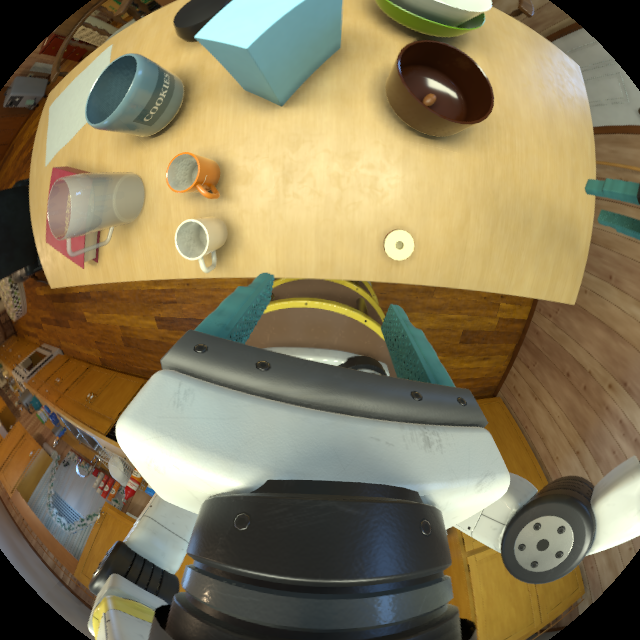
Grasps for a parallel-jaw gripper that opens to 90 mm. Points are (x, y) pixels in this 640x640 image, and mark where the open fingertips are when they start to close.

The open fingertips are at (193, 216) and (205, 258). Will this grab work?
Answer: Yes

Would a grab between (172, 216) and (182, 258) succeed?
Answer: No

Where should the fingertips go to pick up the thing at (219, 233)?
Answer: [[194, 215], [205, 258]]

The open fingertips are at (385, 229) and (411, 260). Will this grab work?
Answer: Yes

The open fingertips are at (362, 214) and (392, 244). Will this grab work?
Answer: No

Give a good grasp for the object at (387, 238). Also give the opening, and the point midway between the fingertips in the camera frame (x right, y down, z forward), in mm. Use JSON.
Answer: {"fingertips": [[382, 230], [413, 258]], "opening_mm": 90, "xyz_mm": [161, -153, 448]}

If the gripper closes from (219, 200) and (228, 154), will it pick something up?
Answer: No

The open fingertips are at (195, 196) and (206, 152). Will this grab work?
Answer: Yes

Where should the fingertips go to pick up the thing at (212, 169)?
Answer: [[190, 197], [203, 152]]

